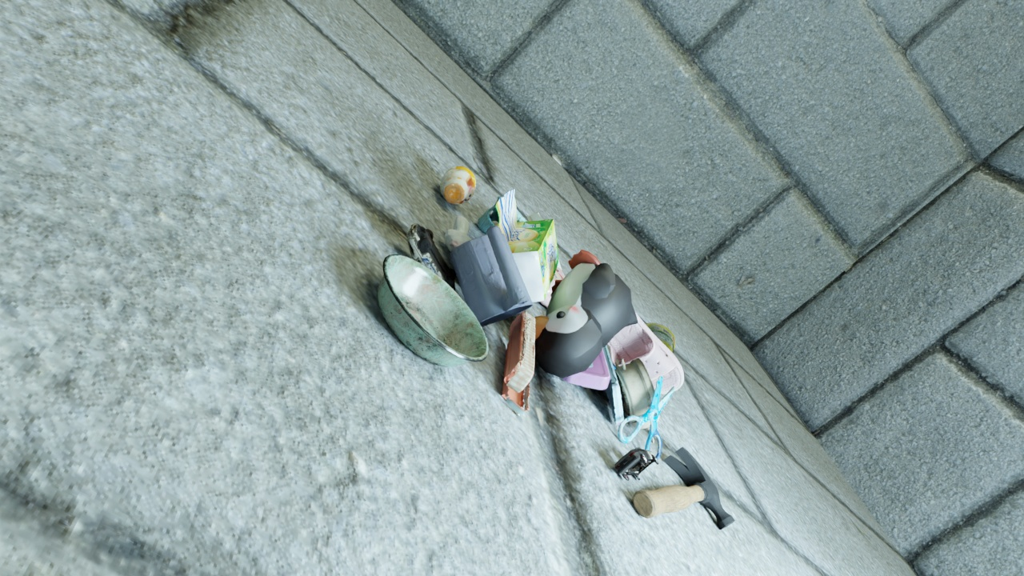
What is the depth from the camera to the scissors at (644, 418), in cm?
113.1
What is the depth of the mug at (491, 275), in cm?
94.9
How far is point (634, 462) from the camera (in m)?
0.99
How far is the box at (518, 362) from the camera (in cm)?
94.4
